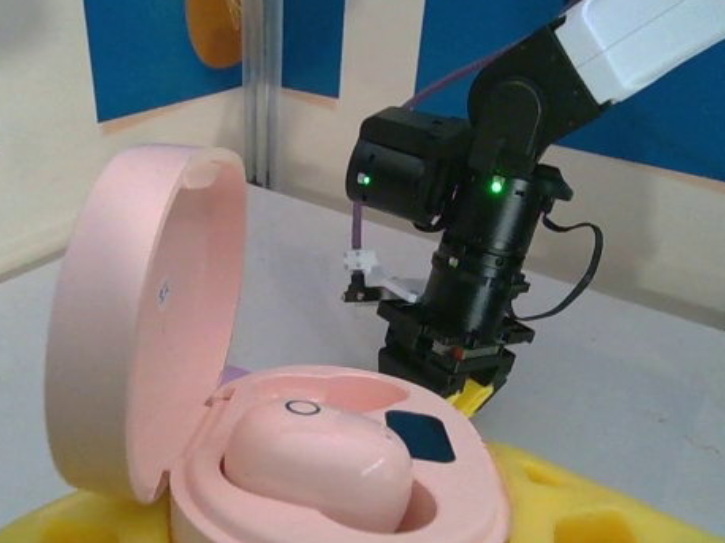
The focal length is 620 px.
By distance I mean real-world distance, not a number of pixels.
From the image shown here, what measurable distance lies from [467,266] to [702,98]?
39.8cm

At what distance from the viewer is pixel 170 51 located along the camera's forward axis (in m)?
0.738

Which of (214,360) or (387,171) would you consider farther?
(387,171)

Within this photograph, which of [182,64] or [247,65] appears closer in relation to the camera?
[182,64]

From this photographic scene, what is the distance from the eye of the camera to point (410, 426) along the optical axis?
8.6cm

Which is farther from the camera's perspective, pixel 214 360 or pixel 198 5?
pixel 198 5

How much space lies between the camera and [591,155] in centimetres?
70.8

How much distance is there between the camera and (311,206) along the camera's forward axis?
0.831 m

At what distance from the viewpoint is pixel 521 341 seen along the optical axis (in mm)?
438

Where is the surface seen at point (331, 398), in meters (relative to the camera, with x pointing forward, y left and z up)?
(0.099, 0.005, -0.020)

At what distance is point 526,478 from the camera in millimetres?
77

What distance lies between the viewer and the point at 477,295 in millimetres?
401

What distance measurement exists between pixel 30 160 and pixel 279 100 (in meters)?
0.378

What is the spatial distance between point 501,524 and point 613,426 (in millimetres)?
475

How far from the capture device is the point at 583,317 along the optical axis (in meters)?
0.635

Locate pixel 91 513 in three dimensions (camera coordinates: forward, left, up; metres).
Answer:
(0.068, 0.030, -0.027)

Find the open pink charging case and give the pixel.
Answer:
[149,330]

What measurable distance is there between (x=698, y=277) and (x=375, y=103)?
437mm
